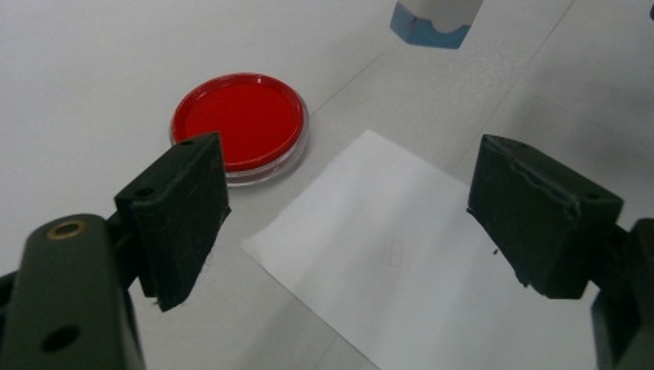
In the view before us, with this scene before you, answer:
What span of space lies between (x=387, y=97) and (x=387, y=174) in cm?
6.5

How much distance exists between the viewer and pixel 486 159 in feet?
0.258

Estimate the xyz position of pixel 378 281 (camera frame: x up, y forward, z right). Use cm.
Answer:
(-4.5, 15.8, 2.4)

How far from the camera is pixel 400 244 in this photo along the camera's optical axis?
169 millimetres

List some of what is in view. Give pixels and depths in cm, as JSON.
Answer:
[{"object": "red dish", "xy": [238, 122], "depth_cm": 19.6}]

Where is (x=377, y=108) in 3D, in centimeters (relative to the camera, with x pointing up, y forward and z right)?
(5.1, 22.2, 3.3)

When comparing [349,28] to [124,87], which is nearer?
[124,87]

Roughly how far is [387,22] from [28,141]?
26.7 centimetres

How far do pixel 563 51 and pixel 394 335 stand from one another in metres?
0.262

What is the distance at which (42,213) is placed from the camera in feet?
0.569

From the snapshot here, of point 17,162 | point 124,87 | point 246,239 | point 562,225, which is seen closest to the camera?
point 562,225

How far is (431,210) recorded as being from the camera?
0.591ft

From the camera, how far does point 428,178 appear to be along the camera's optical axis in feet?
0.630

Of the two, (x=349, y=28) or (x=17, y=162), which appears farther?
(x=349, y=28)

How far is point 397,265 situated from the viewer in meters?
0.163

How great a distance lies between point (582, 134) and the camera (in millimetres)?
214

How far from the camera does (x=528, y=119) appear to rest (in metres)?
0.220

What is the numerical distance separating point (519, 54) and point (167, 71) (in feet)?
0.872
